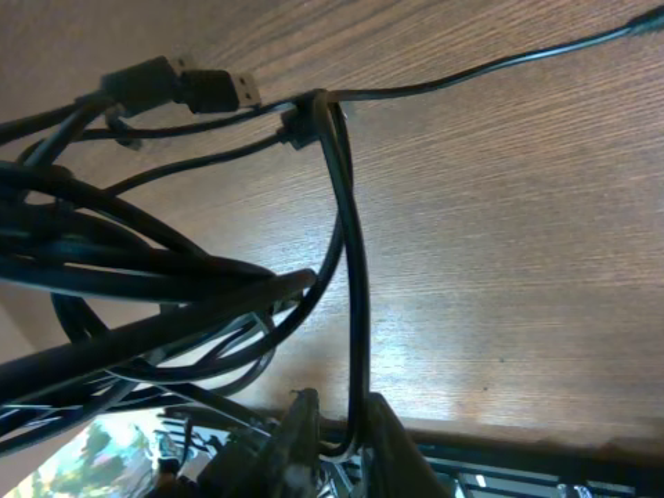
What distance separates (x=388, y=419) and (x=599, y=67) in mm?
208

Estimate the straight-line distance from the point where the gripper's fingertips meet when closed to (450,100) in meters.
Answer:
0.20

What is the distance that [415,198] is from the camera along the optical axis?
0.29m

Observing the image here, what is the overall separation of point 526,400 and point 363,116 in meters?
0.23

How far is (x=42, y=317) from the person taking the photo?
2.500 feet

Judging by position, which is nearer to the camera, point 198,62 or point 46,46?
point 198,62

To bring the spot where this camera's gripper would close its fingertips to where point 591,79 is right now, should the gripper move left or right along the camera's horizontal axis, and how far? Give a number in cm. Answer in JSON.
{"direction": "right", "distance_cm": 12.1}

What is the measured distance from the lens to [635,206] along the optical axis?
0.740ft

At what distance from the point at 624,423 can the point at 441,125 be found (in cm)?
23.2

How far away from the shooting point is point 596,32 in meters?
0.20

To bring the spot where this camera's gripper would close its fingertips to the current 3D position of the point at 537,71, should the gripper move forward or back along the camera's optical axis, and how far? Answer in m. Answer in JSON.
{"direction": "forward", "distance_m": 0.124}

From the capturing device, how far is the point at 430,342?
34.3 cm

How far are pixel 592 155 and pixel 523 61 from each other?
6.0 cm

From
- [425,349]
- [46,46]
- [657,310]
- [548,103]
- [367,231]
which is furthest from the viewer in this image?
[46,46]

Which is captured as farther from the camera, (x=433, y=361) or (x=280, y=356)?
(x=280, y=356)

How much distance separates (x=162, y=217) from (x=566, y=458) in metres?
0.40

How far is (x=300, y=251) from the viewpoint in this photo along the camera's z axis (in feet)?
1.20

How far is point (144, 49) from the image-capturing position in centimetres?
34.7

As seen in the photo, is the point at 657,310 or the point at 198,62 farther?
the point at 198,62

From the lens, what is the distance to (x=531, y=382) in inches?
12.34

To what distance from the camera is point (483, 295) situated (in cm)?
29.8

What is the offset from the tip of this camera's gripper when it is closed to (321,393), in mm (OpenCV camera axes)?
(-13, 111, 357)

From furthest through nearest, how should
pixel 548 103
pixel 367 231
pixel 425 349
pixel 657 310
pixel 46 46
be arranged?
pixel 46 46 → pixel 425 349 → pixel 367 231 → pixel 657 310 → pixel 548 103

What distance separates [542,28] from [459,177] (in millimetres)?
88

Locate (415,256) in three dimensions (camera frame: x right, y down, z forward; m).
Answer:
(0.058, 0.005, 0.311)

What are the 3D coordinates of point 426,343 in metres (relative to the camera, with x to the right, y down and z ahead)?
(0.074, 0.074, 0.347)

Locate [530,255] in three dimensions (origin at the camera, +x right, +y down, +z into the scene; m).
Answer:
(0.120, 0.004, 0.268)
